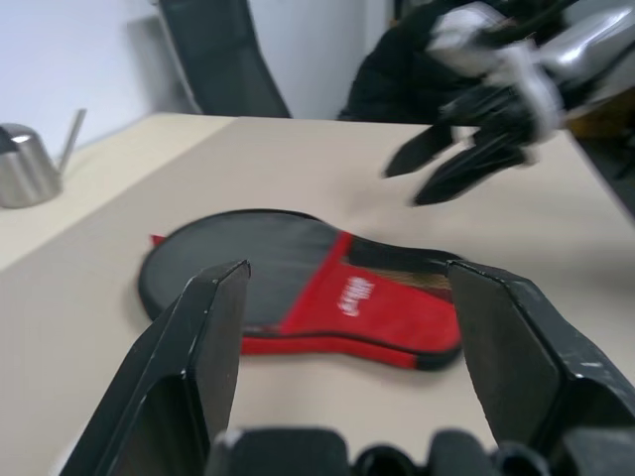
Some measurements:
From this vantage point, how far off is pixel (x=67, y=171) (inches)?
Approx. 23in
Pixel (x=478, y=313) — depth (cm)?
Approx. 9cm
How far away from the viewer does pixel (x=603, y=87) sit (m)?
Approx. 0.27m
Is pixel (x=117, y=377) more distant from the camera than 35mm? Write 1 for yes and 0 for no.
1
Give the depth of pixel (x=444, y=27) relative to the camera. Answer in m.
Approx. 0.27m
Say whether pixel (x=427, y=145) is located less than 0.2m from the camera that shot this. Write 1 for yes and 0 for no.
0
